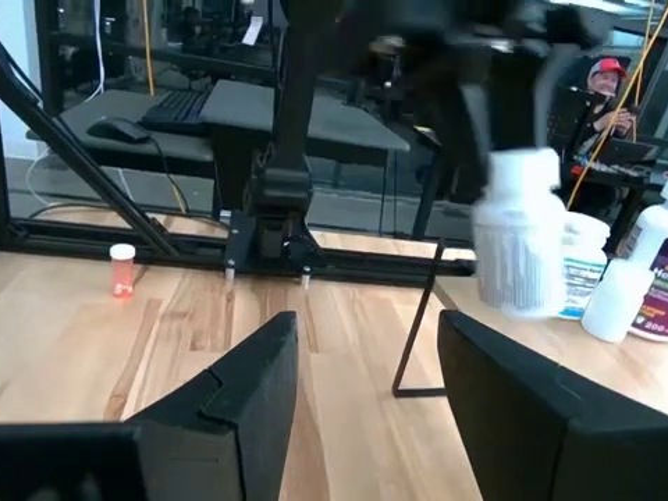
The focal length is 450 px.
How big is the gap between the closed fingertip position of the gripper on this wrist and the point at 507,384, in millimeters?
41

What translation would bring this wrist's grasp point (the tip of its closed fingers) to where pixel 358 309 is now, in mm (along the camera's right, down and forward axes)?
(22, 61, 503)

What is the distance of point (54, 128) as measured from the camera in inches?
21.02

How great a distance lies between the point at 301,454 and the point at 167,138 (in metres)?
0.823

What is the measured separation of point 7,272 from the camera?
54.1cm

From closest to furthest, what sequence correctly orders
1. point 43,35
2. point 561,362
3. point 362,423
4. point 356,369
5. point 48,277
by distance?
point 561,362 < point 362,423 < point 356,369 < point 48,277 < point 43,35

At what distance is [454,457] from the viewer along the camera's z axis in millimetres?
411

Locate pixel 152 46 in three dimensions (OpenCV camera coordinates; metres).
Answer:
(-1.278, -1.435, 3.153)

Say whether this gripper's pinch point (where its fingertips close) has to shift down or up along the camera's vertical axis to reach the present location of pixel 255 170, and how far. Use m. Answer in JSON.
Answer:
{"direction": "up", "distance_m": 0.127}

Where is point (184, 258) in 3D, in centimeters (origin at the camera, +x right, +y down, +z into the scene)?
(-20.8, 1.1, 62.7)

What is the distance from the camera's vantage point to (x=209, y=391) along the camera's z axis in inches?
2.59

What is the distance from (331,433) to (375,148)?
0.721 meters

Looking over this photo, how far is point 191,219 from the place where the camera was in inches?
30.23

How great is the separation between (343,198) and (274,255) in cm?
294.6

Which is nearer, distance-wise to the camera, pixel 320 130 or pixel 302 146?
pixel 302 146

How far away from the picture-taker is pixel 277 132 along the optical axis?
56.9cm

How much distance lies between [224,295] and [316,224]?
243.0cm

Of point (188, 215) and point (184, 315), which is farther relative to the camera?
point (188, 215)

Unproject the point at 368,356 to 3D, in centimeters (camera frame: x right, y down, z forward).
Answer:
(3.9, 12.3, 52.2)

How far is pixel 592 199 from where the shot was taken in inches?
109.76

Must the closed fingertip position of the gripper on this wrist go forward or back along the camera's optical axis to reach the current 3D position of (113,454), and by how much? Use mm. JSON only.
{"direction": "back", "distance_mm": 74}

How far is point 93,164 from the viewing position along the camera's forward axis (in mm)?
562

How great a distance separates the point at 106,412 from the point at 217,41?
3.294m

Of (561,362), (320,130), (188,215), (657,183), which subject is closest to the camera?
(561,362)

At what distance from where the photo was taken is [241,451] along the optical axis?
6.0 centimetres

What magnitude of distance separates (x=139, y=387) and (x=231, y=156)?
62.9 cm

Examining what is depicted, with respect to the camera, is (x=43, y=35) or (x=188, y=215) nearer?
(x=188, y=215)
